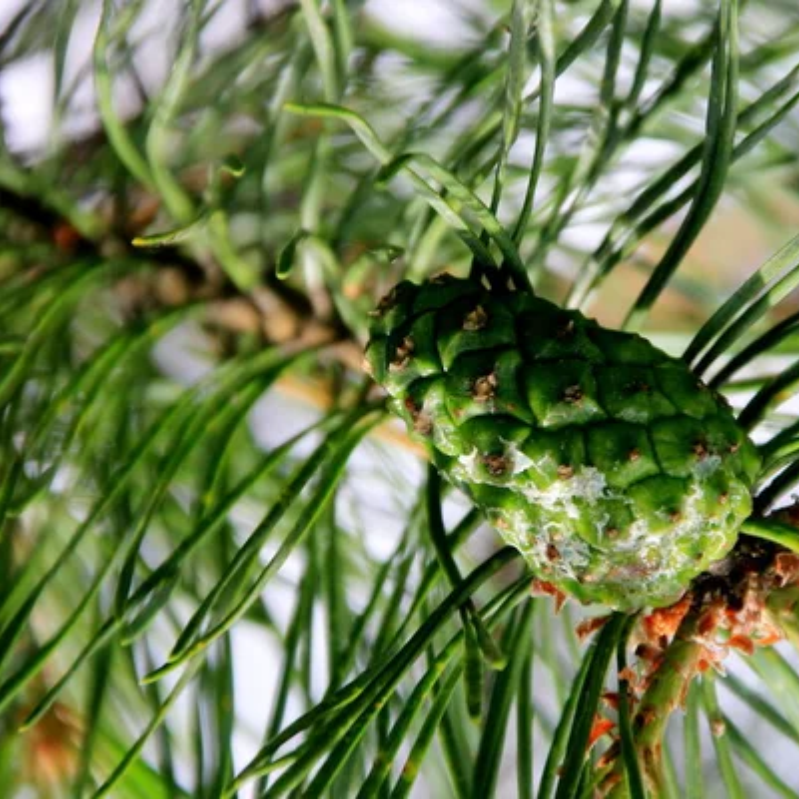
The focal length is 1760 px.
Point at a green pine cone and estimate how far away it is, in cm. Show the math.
Location: (570, 436)
Edges: (382, 304), (726, 552)
Size in the image = √((726 − 382)² + (552 − 304)²) = 424 px
Real size ≈ 3.9 cm
Depth = focal length × real size ÷ size in the image = 1760 × 3.9 ÷ 424 = 16.2 cm
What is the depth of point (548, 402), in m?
0.160
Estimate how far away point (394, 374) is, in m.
0.166
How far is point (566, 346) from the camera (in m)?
0.164
